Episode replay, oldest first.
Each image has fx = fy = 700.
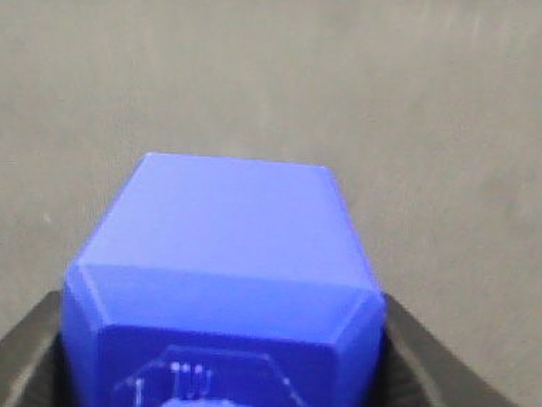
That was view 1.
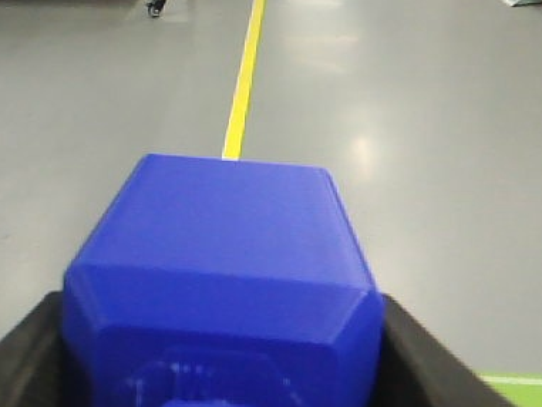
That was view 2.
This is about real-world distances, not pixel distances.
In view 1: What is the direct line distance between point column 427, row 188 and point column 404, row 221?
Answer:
1.2 inches
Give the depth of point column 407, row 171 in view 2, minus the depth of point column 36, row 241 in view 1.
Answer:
69.4 inches
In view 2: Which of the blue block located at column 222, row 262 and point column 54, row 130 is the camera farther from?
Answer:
Point column 54, row 130
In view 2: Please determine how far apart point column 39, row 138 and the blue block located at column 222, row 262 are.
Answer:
93.8 inches
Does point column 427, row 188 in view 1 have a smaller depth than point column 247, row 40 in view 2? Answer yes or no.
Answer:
Yes
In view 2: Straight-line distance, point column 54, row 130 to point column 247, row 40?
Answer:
42.8 inches
